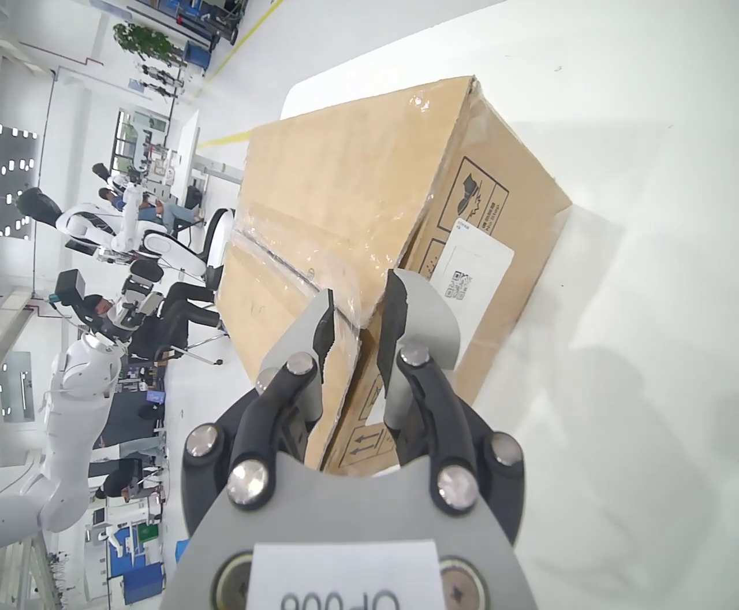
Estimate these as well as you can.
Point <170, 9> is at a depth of 3485 millimeters.
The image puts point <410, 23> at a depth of 1241 millimeters.
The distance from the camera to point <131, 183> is 1595 millimeters.
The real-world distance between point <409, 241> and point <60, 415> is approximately 719 millimeters.
